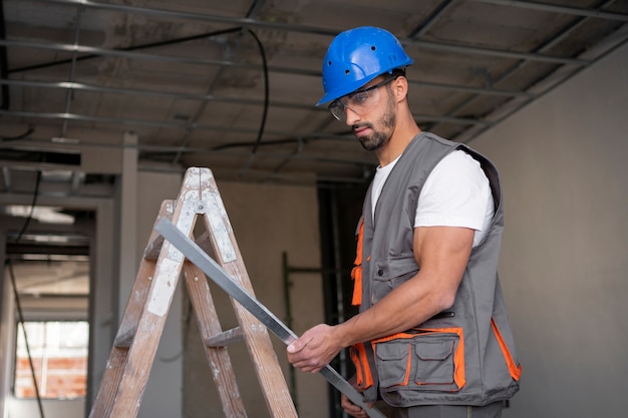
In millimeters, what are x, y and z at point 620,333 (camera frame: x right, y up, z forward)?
(1842, -748, 4035)

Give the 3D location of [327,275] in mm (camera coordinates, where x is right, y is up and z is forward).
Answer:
(143, -700, 7102)

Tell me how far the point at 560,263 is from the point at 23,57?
3.83 meters

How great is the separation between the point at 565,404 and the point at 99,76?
3.92m

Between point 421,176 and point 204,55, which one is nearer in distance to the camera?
point 421,176

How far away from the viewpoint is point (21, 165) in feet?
17.8

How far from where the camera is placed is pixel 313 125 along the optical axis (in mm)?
5801

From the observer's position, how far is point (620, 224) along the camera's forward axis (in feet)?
13.4

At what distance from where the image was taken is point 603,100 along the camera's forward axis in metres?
4.25

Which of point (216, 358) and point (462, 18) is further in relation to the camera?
point (462, 18)

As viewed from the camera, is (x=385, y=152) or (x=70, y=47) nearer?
(x=385, y=152)

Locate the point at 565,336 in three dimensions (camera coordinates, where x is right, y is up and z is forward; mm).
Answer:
(1681, -852, 4492)

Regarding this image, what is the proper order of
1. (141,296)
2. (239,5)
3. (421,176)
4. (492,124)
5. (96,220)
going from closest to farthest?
(421,176)
(141,296)
(239,5)
(492,124)
(96,220)

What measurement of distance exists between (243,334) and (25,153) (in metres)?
4.84

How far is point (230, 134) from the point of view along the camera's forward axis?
19.3 ft

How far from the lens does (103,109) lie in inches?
209

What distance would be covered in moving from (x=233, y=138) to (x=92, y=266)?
187cm

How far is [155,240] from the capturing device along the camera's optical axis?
6.20 ft

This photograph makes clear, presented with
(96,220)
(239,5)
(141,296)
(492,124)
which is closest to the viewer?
(141,296)

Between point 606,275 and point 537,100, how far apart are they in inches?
56.5

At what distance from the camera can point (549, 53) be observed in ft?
15.1

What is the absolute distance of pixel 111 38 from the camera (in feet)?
14.0

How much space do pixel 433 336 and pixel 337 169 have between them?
546 centimetres
